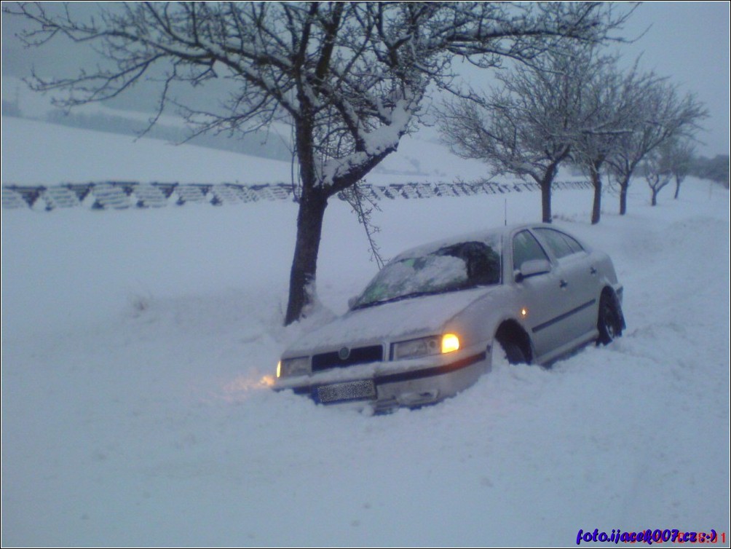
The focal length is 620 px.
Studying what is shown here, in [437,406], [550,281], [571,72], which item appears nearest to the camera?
[437,406]

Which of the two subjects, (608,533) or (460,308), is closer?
(608,533)

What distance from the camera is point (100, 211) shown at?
1975 cm

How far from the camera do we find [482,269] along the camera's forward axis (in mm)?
5633

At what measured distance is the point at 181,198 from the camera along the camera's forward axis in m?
23.4

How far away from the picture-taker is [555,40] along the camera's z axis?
298 inches

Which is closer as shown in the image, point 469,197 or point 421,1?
point 421,1

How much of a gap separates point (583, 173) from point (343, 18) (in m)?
16.3

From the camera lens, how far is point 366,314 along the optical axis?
548 cm

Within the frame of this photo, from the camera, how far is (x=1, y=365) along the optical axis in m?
6.63

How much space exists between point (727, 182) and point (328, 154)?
239 feet

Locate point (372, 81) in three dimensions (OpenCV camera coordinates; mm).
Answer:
(82, -2290, 7402)

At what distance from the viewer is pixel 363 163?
742 cm

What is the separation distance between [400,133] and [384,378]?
3.85 meters

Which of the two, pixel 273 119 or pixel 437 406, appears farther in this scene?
pixel 273 119

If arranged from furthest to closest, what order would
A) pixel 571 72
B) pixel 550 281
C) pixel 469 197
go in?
1. pixel 469 197
2. pixel 571 72
3. pixel 550 281

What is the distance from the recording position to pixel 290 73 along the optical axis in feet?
22.2

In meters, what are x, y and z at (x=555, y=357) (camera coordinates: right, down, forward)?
(1.70, 0.74, 5.57)

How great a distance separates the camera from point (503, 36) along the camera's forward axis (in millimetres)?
7340

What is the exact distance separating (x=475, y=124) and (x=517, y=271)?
9083 mm

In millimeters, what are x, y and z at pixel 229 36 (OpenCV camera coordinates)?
(-1402, -2463, 6453)

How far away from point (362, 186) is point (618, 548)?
6.59 m

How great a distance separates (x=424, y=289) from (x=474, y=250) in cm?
67
